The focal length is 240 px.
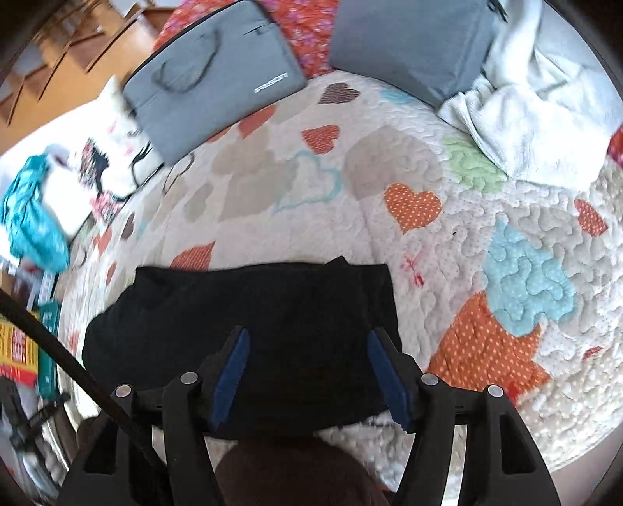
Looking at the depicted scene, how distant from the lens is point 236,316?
0.679ft

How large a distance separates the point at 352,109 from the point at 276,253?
9.72 inches

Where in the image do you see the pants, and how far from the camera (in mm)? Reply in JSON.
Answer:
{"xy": [257, 319], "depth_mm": 197}

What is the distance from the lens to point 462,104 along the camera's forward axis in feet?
0.58

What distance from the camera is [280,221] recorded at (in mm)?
253

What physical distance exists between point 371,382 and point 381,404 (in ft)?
0.06

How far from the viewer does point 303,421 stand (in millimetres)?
149

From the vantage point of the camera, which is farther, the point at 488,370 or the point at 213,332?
the point at 213,332

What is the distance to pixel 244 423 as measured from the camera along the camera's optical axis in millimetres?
160

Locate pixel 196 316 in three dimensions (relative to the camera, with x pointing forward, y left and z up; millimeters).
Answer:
(224, 115, -50)

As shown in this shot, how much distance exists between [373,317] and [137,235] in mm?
510

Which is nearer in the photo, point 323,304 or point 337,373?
point 337,373

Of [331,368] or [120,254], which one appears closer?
[331,368]

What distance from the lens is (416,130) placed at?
23.7cm

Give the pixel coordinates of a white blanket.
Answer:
(537, 104)

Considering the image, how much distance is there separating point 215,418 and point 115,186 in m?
0.70

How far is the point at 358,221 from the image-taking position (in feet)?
0.71

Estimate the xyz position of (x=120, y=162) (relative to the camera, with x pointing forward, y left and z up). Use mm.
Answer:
(435, 488, 277)

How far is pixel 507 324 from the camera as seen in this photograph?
0.397 ft
